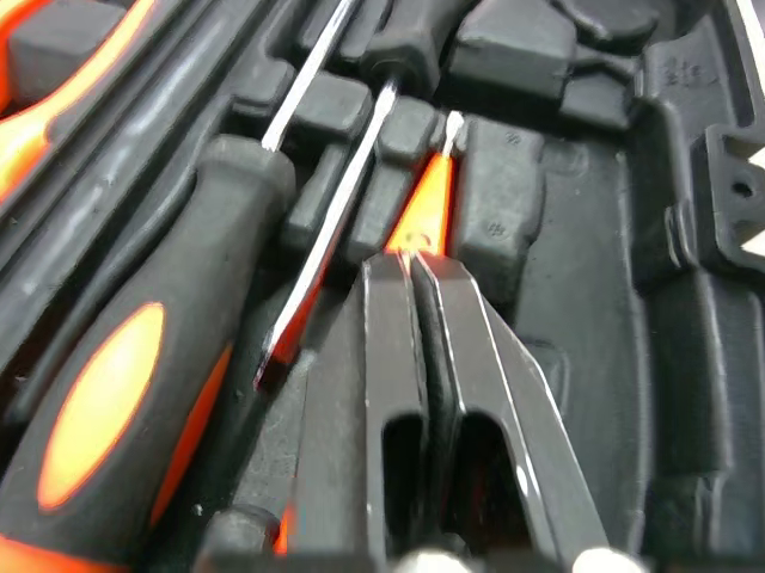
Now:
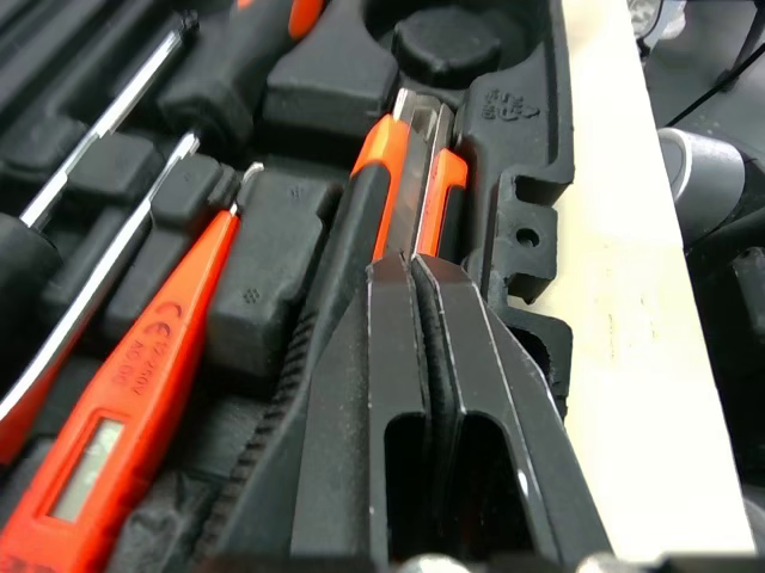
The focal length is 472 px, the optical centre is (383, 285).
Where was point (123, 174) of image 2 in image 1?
[347, 113]
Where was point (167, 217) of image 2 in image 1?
[395, 155]
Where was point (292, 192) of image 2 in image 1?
[509, 139]
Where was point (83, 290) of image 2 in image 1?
[326, 217]
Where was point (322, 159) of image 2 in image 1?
[499, 115]
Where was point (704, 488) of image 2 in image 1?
out of view
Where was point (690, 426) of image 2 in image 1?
out of view
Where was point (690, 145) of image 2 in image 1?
out of view
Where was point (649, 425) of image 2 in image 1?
out of view
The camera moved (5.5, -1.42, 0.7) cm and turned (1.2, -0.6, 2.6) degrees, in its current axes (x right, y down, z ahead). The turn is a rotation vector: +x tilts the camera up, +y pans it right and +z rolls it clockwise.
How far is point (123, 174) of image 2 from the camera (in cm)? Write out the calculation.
In image 1: (347, 113)
Lens distortion: small
Without the rotation = (347, 113) rotated by (-1.2, 0.6, -2.6) degrees = (345, 126)
Shift in x = 345 - 123 = 222 px
Pixels from centre = 345 - 383 = -38 px
Depth = (focal length * move right - pixels from centre * move ahead) / shift = (472 * 5.5 - (-38) * 0.7) / 222 = (2596 - (-26.6)) / 222 = 2622.6 / 222 = 11.8 cm
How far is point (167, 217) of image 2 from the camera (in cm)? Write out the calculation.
In image 1: (395, 155)
Lens distortion: small
Without the rotation = (395, 155) rotated by (-1.2, 0.6, -2.6) degrees = (394, 165)
Shift in x = 394 - 167 = 227 px
Pixels from centre = 394 - 383 = 11 px
Depth = (focal length * move right - pixels from centre * move ahead) / shift = (472 * 5.5 - 11 * 0.7) / 227 = (2596 - 7.7) / 227 = 2588.3 / 227 = 11.4 cm
